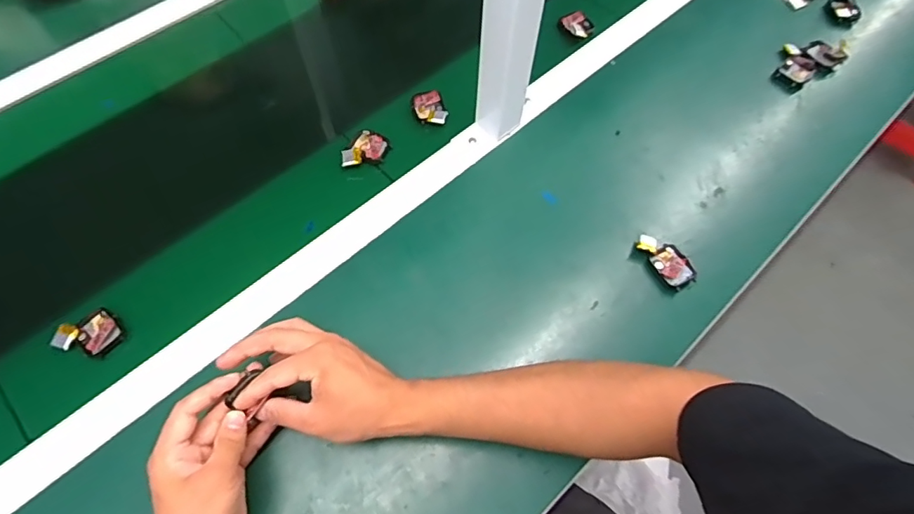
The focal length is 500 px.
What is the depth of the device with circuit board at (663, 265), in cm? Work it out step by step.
Edge pixels: (641, 234), (687, 285)
Actual size ≈ 7.2 cm
Size in the image = √((687 − 641)² + (285 − 234)²) = 69 px
Depth = focal length × actual size / size in the image = 500 × 7.2 / 69 = 52.2 cm
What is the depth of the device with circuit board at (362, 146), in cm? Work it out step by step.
Edge pixels: (341, 151), (388, 151)
Actual size ≈ 5.4 cm
Size in the image = 388 − 341 = 47 px
Depth = focal length × actual size / size in the image = 500 × 5.4 / 47 = 57.4 cm
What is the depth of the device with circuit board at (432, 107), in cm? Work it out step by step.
Edge pixels: (412, 111), (448, 111)
Actual size ≈ 4.4 cm
Size in the image = 448 − 412 = 36 px
Depth = focal length × actual size / size in the image = 500 × 4.4 / 36 = 61.1 cm
